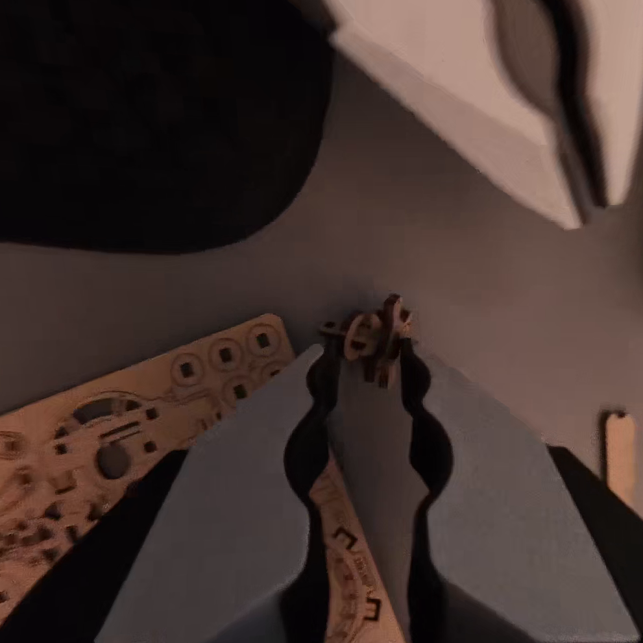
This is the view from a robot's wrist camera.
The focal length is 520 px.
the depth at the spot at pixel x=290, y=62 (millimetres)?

about 163 millimetres

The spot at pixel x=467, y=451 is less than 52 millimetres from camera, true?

no

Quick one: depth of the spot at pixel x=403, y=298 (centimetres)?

about 16.3 centimetres

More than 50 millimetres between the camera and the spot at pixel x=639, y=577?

yes

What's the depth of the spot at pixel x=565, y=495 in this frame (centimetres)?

about 7.8 centimetres

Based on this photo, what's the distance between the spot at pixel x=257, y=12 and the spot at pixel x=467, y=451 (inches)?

about 5.4 inches

